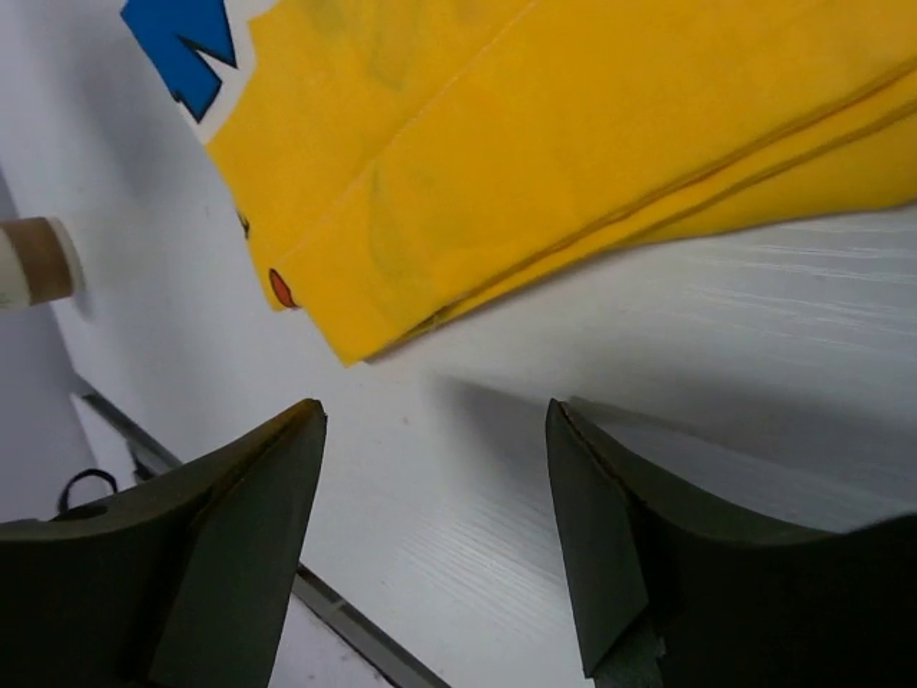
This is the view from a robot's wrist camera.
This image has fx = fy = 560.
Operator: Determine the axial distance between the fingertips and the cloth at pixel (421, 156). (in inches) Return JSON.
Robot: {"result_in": 1.7}
